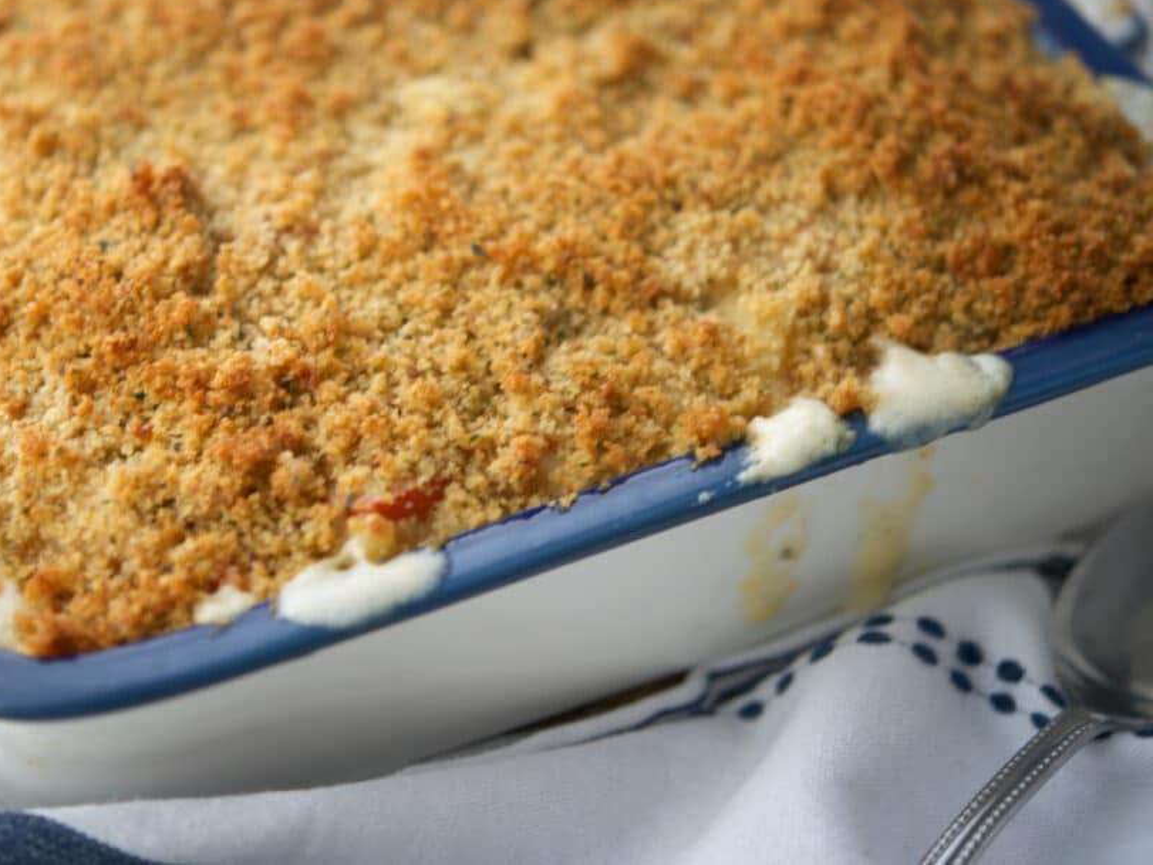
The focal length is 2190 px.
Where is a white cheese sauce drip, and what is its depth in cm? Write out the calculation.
Position in the image: (358, 586)
Endpoints: (277, 606), (444, 566)
Span in pixels = sqrt((444 - 277)**2 + (606 - 566)**2) = 172 px
Real span ~ 2.9 cm
Distance = focal length * real span / span in pixels = 2190 * 2.9 / 172 = 36.9 cm
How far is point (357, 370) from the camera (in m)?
0.399
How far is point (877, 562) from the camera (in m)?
0.418
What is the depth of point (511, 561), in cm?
37.1
